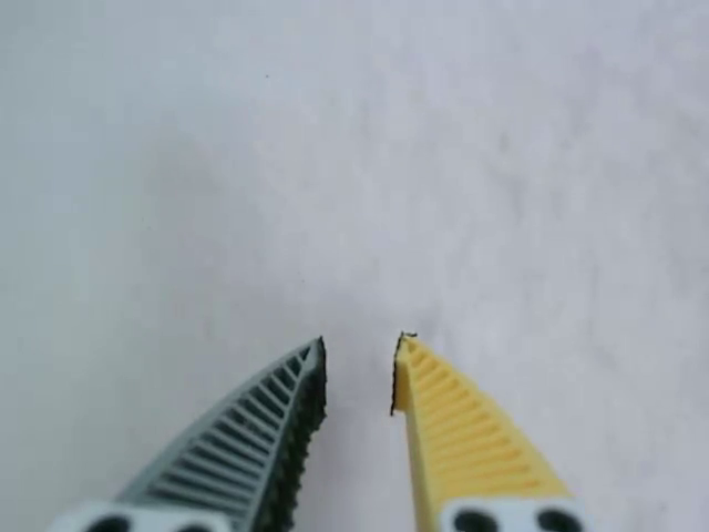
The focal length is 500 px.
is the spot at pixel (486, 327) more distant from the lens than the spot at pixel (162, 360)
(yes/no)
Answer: no
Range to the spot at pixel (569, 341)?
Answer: 15.6 cm.
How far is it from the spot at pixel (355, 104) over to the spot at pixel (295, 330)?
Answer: 9.3 cm
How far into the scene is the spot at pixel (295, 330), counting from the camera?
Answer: About 18.0 cm.
